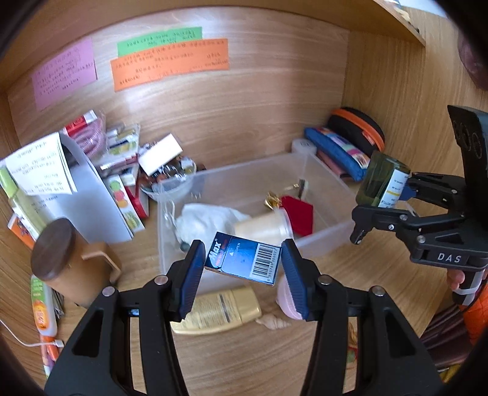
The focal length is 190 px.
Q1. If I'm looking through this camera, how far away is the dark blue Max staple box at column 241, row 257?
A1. 11.5 cm, roughly.

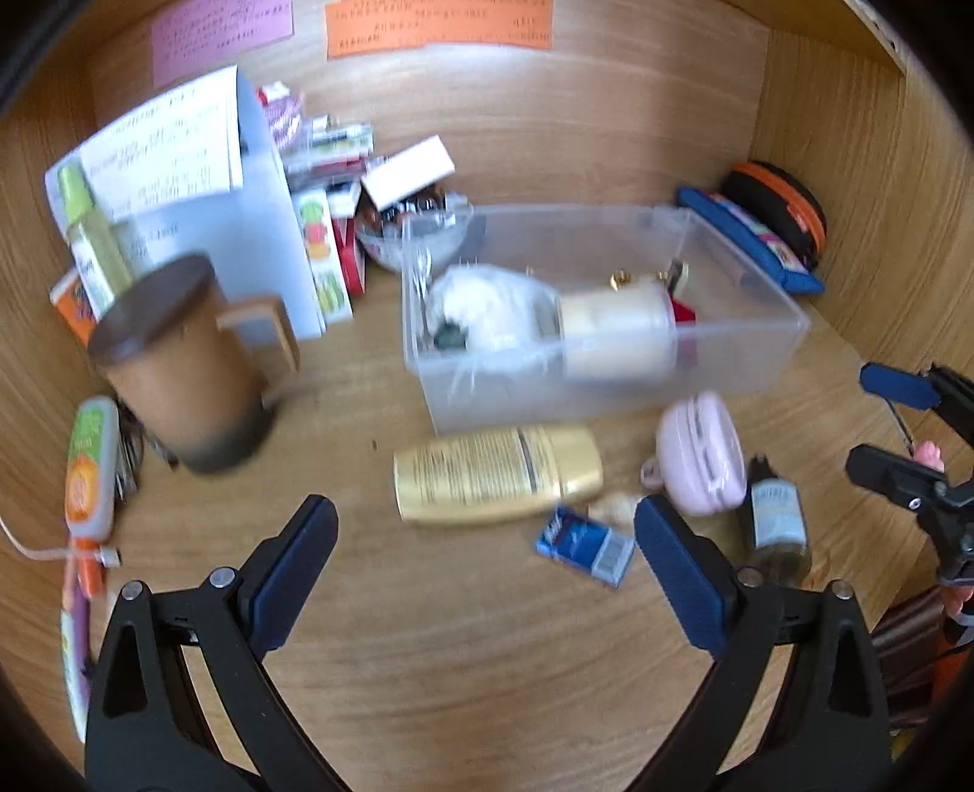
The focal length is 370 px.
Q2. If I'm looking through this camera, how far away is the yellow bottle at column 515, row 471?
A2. 17.4 cm, roughly.

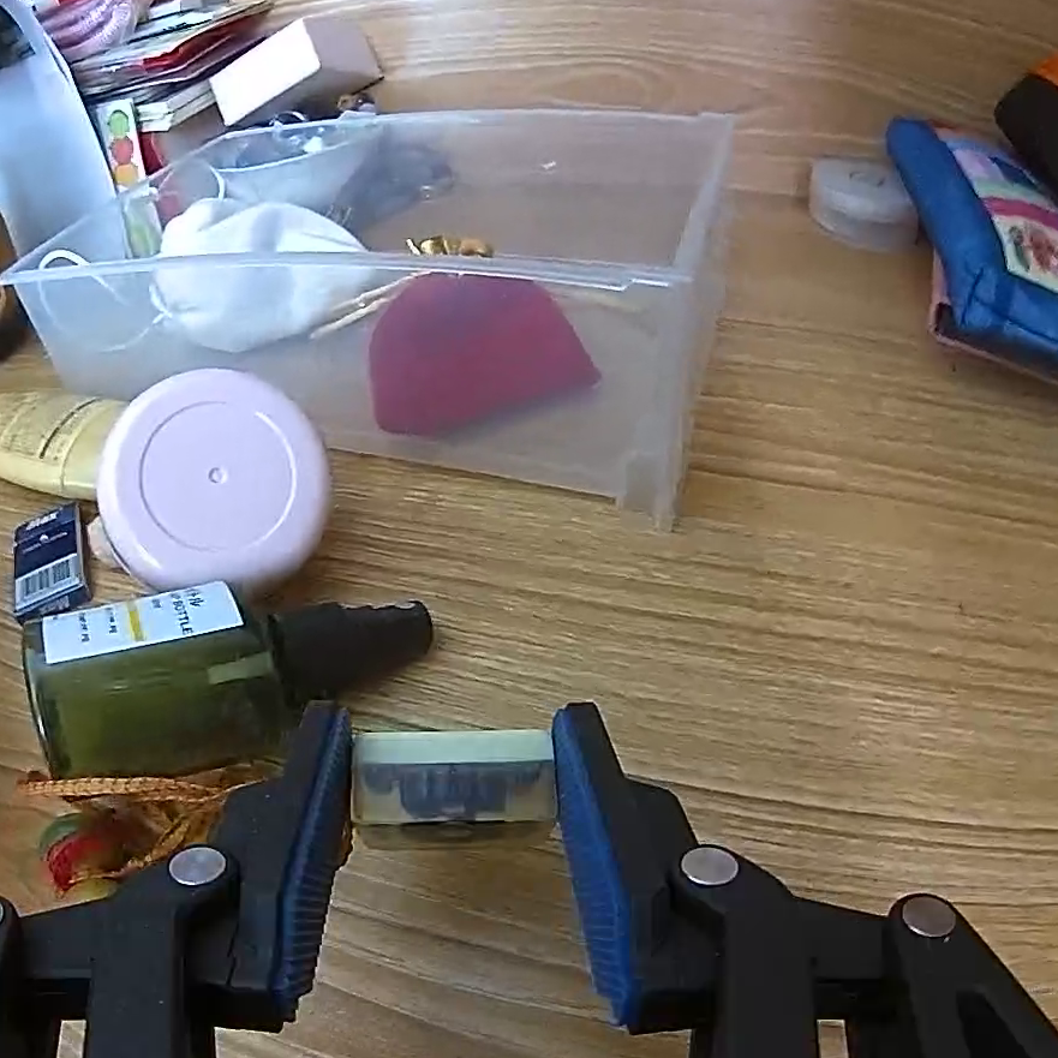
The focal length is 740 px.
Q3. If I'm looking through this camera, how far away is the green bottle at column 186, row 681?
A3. 13.9 cm, roughly.

